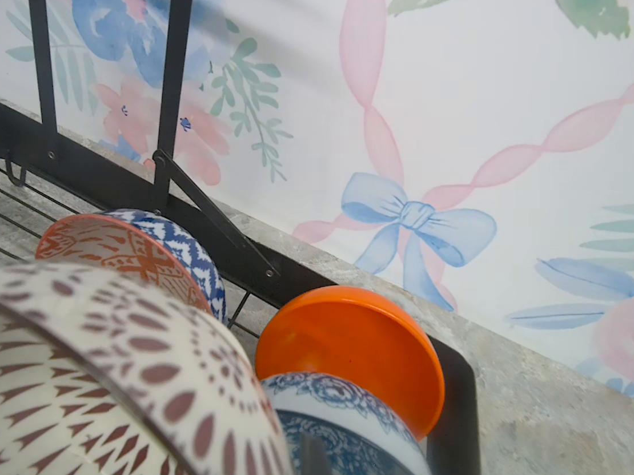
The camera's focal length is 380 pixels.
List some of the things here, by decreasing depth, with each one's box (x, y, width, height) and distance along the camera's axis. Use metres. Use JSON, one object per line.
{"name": "orange bowl", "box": [255, 286, 189, 154], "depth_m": 0.225}
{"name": "blue white patterned bowl", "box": [103, 209, 123, 112], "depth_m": 0.192}

